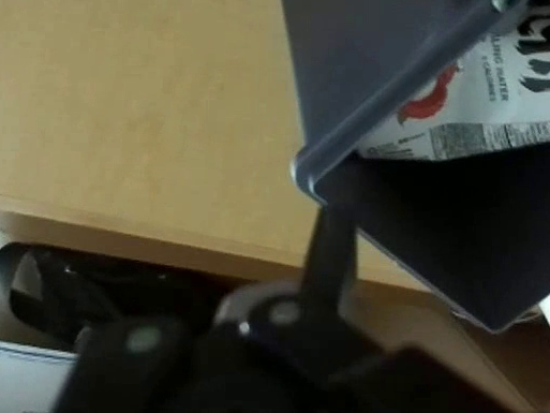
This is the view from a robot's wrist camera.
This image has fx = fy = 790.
From the lens, the can at (526, 79) is about 13.0 inches away.
In this image, the depth of point (498, 355) is roughly 35.4 inches.
From the lens, point (476, 50) is about 13.2 inches away.
Of point (276, 100) and point (544, 203), the one farther from the camera is point (276, 100).
As the crow flies, the can at (526, 79) to point (276, 100) is 16.0 inches.
The camera sees point (384, 355) at a depth of 3.9 inches.
distance from point (503, 227) to point (541, 293) is roughly 1.7 inches
The segment joining point (544, 203) and point (476, 50) has a length of 3.7 inches.
